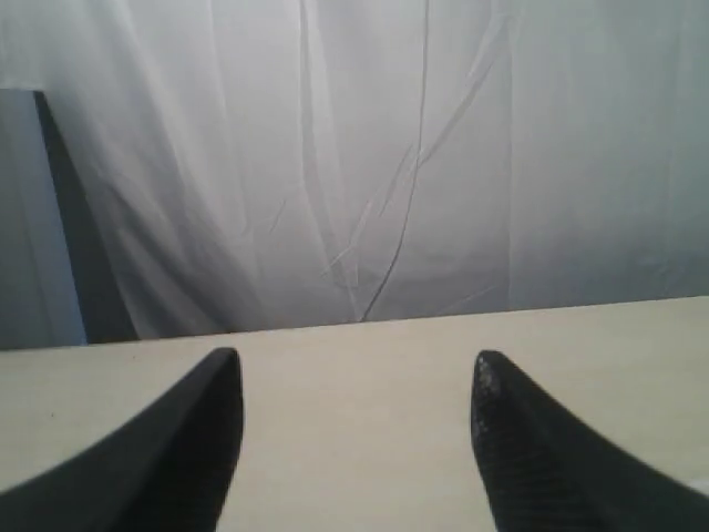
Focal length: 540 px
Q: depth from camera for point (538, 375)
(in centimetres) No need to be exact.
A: I'd say 58 cm.
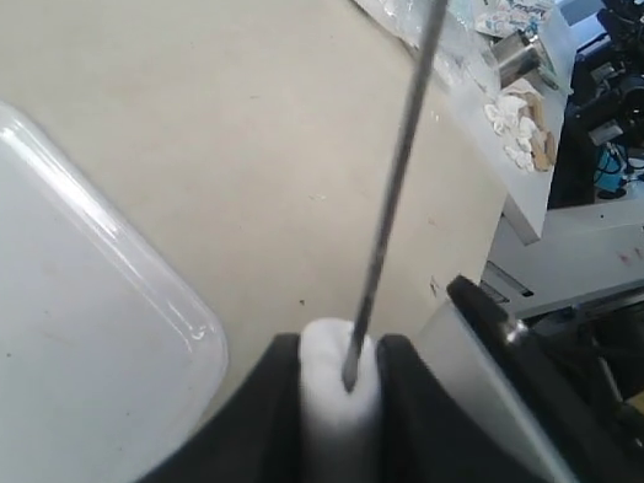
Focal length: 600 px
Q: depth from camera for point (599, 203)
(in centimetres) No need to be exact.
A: I'd say 156 cm.
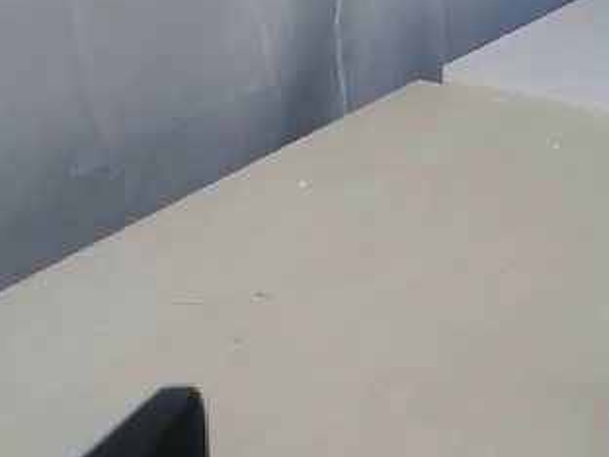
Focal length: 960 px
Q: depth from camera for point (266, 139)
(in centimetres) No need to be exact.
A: I'd say 108 cm.
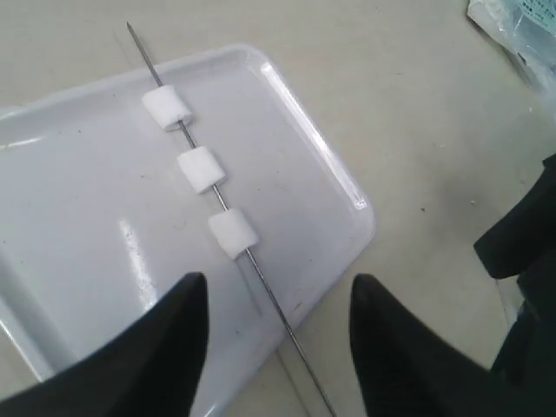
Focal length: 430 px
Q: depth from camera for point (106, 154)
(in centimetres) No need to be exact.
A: I'd say 25 cm.
